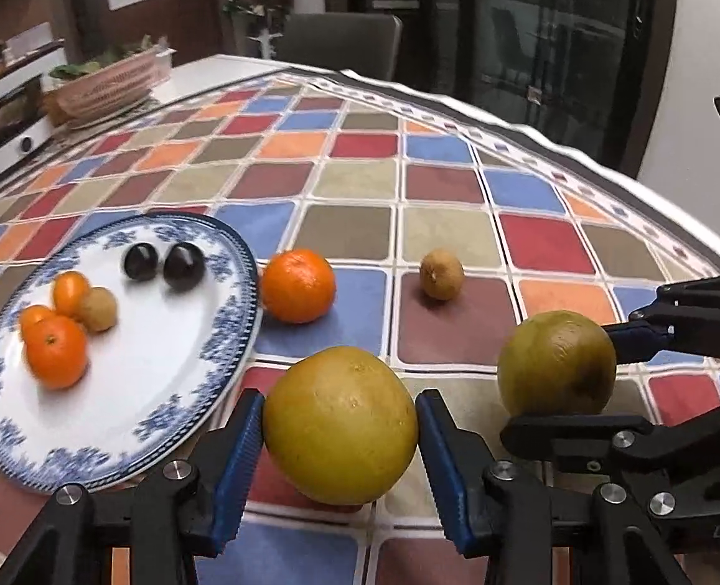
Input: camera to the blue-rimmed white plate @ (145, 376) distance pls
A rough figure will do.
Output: 18 cm
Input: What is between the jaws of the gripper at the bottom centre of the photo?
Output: A round yellow-green fruit is between its jaws.
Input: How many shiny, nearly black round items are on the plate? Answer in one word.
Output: Two
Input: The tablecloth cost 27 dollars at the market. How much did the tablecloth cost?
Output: 27 dollars
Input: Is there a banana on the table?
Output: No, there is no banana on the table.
